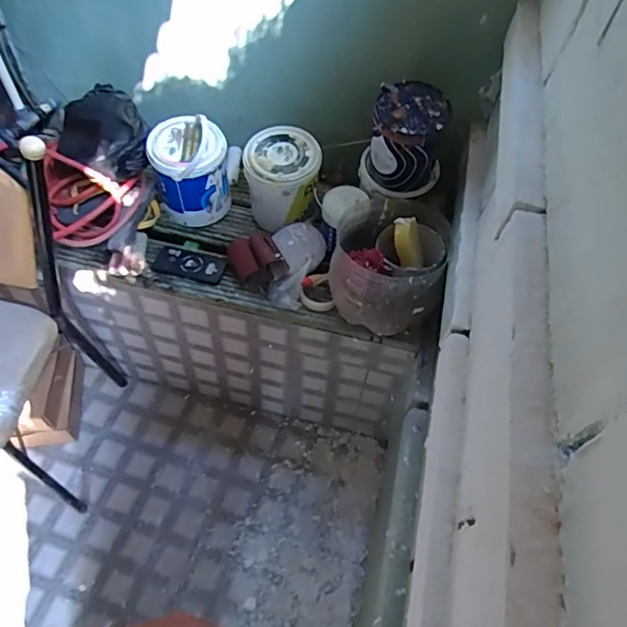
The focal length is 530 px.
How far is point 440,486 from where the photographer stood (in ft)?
2.544

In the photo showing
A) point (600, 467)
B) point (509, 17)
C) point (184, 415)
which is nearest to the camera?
point (600, 467)

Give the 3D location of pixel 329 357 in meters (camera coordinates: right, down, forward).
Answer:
(0.039, 0.110, 1.314)

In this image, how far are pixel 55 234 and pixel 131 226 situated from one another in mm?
174

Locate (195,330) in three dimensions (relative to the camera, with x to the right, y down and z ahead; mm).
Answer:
(-299, 44, 1343)

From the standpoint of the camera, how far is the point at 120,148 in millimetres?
1220

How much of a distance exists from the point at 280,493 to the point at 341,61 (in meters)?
1.154

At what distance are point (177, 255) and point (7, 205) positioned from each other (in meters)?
0.370

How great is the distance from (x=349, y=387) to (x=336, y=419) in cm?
21.5

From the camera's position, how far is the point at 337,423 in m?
1.593

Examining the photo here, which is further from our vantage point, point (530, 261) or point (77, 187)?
point (77, 187)

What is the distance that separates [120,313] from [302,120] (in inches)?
27.15

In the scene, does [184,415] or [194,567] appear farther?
[184,415]

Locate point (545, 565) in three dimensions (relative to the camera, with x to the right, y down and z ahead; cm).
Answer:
(18.5, 20.1, 42.2)

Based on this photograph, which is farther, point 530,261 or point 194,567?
point 194,567

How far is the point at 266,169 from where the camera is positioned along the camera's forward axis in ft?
3.993

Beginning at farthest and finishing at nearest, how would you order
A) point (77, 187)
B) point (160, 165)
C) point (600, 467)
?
point (77, 187) > point (160, 165) > point (600, 467)

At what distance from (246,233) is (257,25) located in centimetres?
47.1

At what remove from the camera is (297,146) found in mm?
1223

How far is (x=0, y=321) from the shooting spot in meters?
1.189

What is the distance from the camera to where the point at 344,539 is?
4.760 feet

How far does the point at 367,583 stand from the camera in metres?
1.388

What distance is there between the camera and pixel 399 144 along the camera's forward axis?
41.23 inches
